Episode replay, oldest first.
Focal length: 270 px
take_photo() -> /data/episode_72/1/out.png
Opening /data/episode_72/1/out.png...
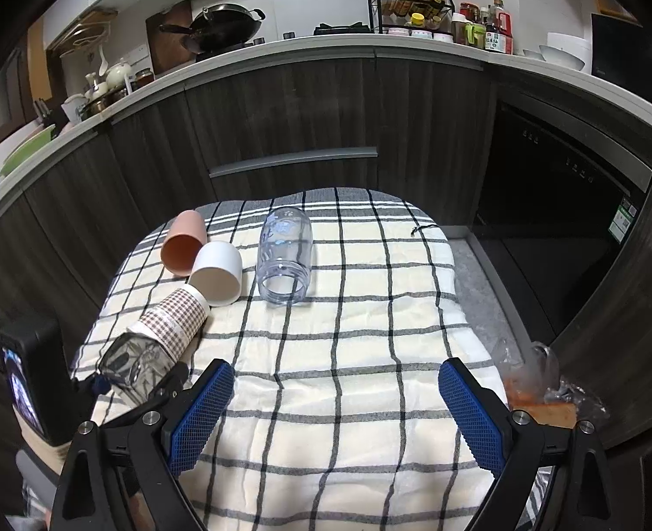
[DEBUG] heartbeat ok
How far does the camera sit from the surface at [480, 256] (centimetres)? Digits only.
93.3
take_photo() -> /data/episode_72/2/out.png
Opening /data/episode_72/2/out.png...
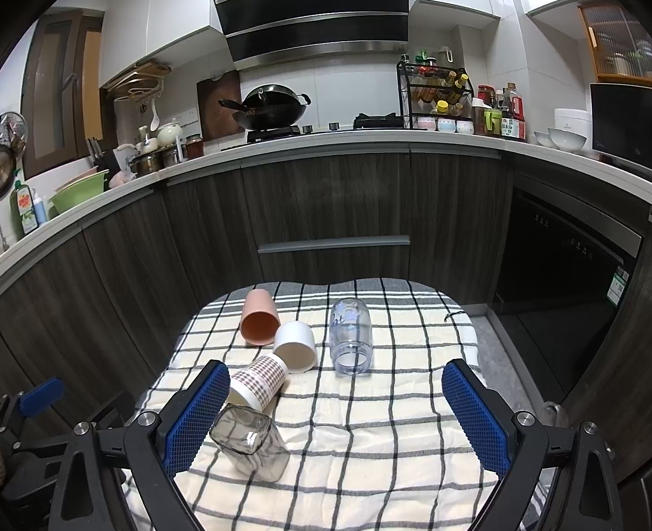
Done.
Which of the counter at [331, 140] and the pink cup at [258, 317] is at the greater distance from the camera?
counter
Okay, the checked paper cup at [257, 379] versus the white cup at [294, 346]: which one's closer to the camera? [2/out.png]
checked paper cup
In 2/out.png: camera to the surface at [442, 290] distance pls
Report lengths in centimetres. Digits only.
105.1
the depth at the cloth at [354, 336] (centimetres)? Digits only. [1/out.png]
27.6
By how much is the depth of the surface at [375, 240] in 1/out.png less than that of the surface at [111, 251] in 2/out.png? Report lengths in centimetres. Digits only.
28.4
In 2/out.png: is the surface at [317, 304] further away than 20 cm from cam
Yep
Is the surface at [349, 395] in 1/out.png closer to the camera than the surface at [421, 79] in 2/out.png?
Yep
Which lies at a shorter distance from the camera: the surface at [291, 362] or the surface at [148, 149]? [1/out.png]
surface at [291, 362]
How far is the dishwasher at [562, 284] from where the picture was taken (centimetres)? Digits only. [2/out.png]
54.0
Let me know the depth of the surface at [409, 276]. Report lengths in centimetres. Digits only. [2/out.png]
103.6
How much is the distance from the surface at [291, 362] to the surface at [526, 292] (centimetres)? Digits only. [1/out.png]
73.4
